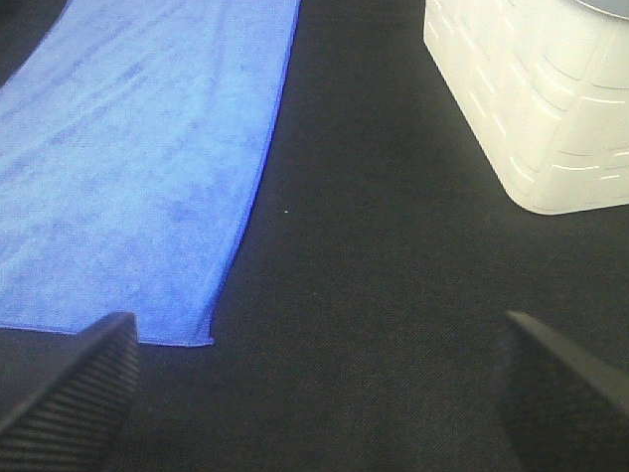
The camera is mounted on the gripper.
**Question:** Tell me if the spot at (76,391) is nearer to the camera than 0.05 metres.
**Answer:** No.

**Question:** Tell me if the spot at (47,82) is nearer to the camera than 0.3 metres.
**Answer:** No.

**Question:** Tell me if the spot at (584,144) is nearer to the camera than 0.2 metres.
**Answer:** No.

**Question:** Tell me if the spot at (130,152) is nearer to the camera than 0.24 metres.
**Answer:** No.

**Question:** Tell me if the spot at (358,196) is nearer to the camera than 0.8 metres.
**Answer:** Yes.

